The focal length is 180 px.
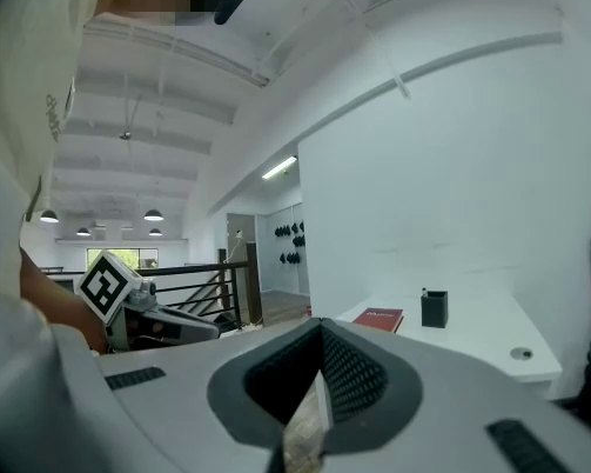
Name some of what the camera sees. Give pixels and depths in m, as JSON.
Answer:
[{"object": "pen holder", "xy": [435, 310], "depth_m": 0.480}]

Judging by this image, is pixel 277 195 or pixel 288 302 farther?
pixel 277 195

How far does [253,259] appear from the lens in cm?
227.0

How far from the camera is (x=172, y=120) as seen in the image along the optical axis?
100.96 inches

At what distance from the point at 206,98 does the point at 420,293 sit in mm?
3520

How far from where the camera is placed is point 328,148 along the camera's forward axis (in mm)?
1265

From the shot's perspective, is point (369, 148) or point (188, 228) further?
point (188, 228)

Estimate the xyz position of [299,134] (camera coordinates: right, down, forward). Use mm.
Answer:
(14, -887, 1433)

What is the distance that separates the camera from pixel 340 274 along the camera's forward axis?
1.185 m

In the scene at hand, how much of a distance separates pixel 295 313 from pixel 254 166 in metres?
2.330

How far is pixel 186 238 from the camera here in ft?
19.729

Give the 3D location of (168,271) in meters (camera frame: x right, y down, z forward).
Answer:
(-1.300, 0.348, 1.640)

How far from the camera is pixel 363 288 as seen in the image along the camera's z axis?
41.21 inches

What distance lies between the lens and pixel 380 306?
2.653 ft

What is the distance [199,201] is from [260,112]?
9.440 feet

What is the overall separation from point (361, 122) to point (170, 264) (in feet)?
23.317

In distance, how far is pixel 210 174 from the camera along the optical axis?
134.22 inches

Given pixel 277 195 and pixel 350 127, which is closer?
pixel 350 127
